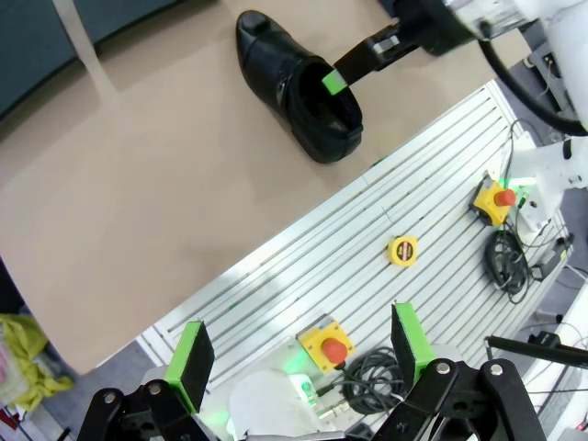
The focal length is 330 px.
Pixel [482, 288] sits 27.9 in from the camera.
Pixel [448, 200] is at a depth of 27.3 in.
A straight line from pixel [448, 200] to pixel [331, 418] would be 20.3 in long.
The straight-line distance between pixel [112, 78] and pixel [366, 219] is 20.3 in.
